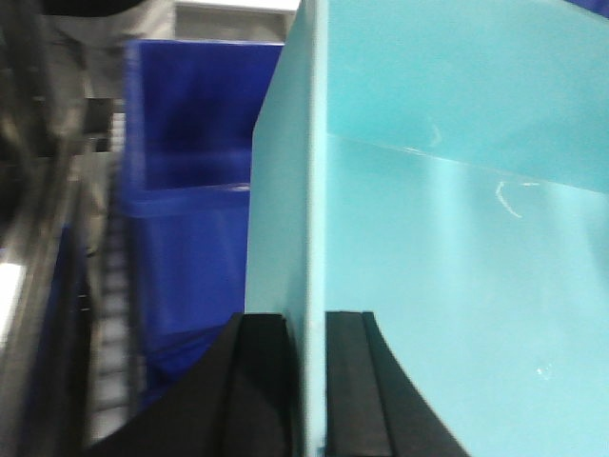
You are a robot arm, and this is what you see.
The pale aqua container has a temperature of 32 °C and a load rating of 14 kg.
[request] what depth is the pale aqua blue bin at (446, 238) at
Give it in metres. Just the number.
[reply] 0.237
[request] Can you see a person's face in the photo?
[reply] No, no face is visible.
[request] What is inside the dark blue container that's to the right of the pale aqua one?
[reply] The dark blue one is to the left, not the right.
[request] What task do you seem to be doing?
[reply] You seem to be gripping or reaching for the rim of a pale aqua container, perhaps to move it.
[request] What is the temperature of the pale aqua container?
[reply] 32 °C
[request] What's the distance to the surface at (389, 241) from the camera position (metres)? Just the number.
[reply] 0.218
